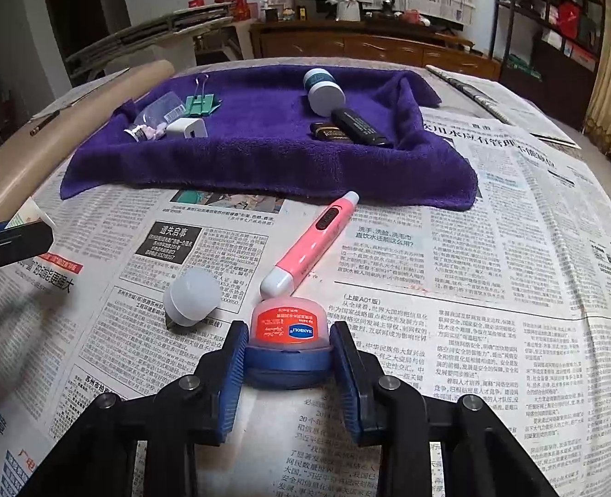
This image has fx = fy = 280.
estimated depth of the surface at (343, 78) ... 30.0 cm
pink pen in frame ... 1
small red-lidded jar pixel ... (289, 328)
